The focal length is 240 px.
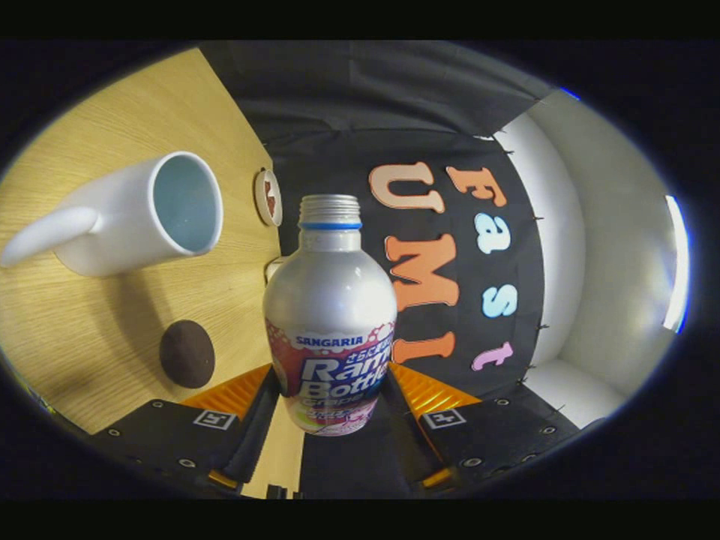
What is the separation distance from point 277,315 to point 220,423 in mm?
58

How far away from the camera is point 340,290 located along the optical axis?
0.309ft

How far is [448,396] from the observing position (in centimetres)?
9.6

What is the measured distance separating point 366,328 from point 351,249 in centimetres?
3.9

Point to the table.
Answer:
(62, 330)

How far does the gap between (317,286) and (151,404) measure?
0.10 m

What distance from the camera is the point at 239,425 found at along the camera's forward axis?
6.2 centimetres

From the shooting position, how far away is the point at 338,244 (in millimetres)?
101

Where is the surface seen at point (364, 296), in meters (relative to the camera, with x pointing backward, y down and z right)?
(-0.098, 0.012, 0.002)

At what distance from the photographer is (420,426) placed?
2.82 inches

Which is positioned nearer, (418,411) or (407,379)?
(418,411)

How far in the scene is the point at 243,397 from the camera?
88mm

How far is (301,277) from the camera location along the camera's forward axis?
96mm

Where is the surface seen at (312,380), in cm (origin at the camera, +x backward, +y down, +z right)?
(-10.1, 6.0, -2.1)

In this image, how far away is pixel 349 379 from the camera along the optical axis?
0.10 metres

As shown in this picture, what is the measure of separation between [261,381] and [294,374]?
0.02m
